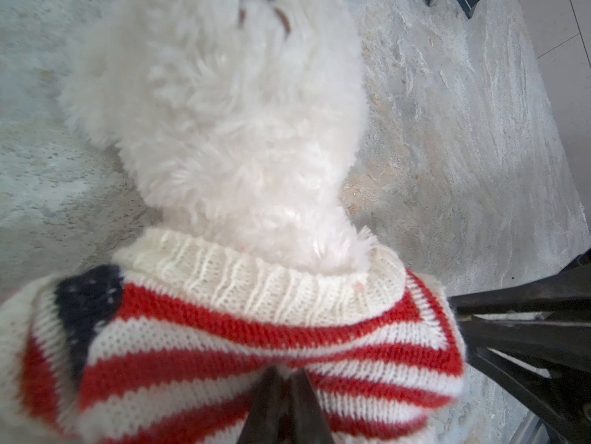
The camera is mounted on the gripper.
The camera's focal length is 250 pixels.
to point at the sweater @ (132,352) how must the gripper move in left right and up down left by 1.7 in, up by 1.1 in
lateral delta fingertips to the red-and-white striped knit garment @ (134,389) left by 1.6 in
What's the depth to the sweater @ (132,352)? 2.8 in
